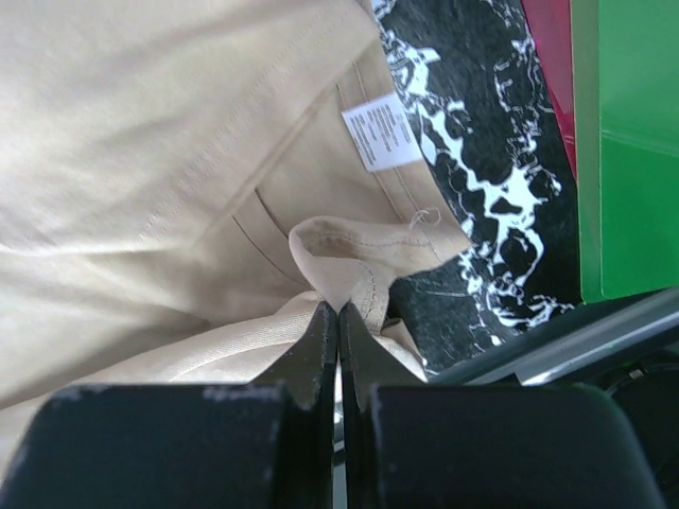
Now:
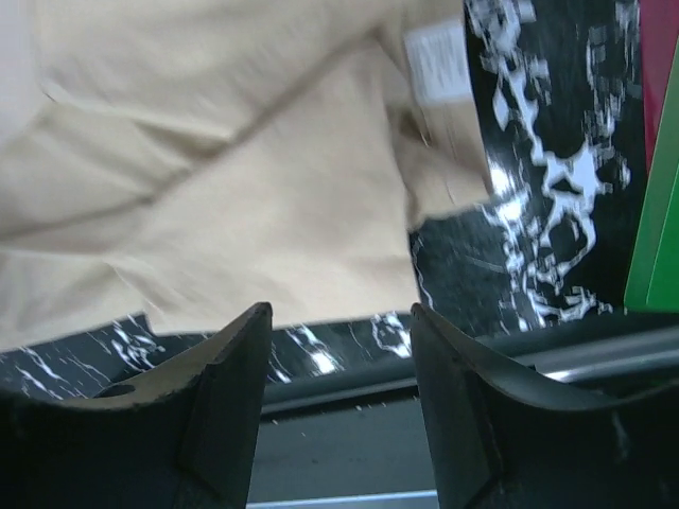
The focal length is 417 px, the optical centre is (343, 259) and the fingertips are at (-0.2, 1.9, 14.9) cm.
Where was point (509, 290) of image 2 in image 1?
[476, 312]
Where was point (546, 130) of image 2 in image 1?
[476, 162]
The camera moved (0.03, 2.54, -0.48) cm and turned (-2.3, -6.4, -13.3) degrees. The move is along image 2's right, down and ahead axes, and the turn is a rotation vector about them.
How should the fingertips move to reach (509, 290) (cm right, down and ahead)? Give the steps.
Match in image 1: (476, 312)
Lens distortion: small
Corrected for the turn = (476, 312) rotated by (2.3, 6.4, 13.3) degrees = (513, 333)
Parallax in y = 333 - 290 = 43 px
Pixels from centre = 333 - 259 = 74 px
Depth = (focal length × move down - pixels from centre × move ahead) / parallax = (417 × 2.54 - 74 × (-0.48)) / 43 = (1059.18 - (-35.52)) / 43 = 1094.7 / 43 = 25.5 cm
Right of the camera = (x - centre x) × depth / focal length = (509 - 343) × 25.5 / 417 = 10.2 cm
Down from the camera = (y - centre y) × depth / focal length = (290 - 259) × 25.5 / 417 = 1.9 cm
Offset = (right, down, depth) - fingertips = (10.2, 1.9, 25.5) - (-0.2, 1.9, 14.9) = (10.4, 0.0, 10.6) cm
Would closing now pinch that exact spot? no
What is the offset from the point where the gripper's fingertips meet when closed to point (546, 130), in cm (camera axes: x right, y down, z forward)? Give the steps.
Match in image 1: (476, 162)
Lens distortion: small
Corrected for the turn = (476, 162) rotated by (2.3, 6.4, 13.3) degrees = (553, 180)
Parallax in y = 180 - 130 = 50 px
Pixels from centre = 180 - 259 = -79 px
Depth = (focal length × move down - pixels from centre × move ahead) / parallax = (417 × 2.54 - (-79) × (-0.48)) / 50 = (1059.18 - 37.92) / 50 = 1021.26 / 50 = 20.4 cm
Right of the camera = (x - centre x) × depth / focal length = (546 - 343) × 20.4 / 417 = 9.9 cm
Down from the camera = (y - centre y) × depth / focal length = (130 - 259) × 20.4 / 417 = -6.3 cm
Offset = (right, down, depth) - fingertips = (9.9, -6.3, 20.4) - (-0.2, 1.9, 14.9) = (10.1, -8.2, 5.5) cm
Would closing now pinch that exact spot? no
